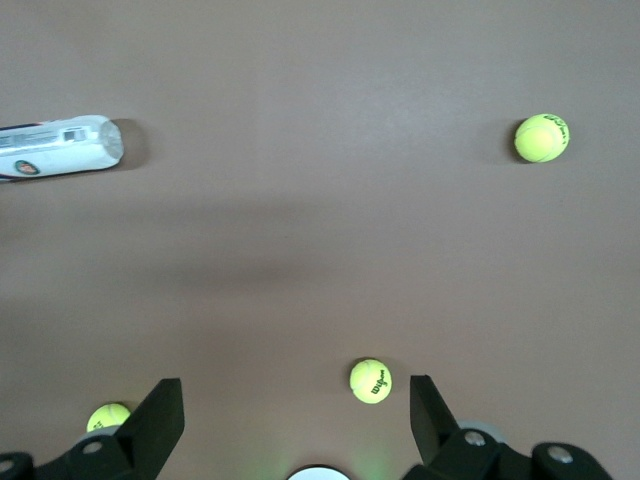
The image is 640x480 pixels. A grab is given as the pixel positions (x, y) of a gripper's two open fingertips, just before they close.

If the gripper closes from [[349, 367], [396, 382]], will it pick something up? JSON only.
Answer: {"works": true}

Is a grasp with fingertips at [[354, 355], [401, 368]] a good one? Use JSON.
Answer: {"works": false, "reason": "slips"}

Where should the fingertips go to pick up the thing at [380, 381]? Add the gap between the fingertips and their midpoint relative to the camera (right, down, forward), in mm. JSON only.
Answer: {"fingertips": [[345, 382], [396, 375]], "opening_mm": 86, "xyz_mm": [80, 229, 644]}

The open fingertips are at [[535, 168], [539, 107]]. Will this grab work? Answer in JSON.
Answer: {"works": true}

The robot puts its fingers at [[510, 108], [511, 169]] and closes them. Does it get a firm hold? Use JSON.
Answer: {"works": false, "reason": "misses"}

